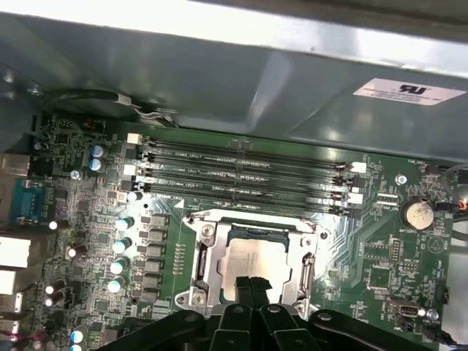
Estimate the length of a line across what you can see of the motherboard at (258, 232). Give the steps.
True size ≈ 28.2 cm
Opposite edges: (55, 232), (450, 232)
Size in pixels = 450 − 55 = 395 px
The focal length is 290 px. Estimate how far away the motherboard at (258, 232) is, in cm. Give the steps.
Distance = focal length × true size / size in pixels = 290 × 28.2 / 395 = 20.7 cm
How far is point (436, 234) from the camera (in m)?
0.210
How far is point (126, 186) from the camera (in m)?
0.182
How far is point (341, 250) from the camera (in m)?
0.207
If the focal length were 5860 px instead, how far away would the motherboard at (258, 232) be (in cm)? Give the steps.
Distance = focal length × true size / size in pixels = 5860 × 28.2 / 395 = 418.4 cm
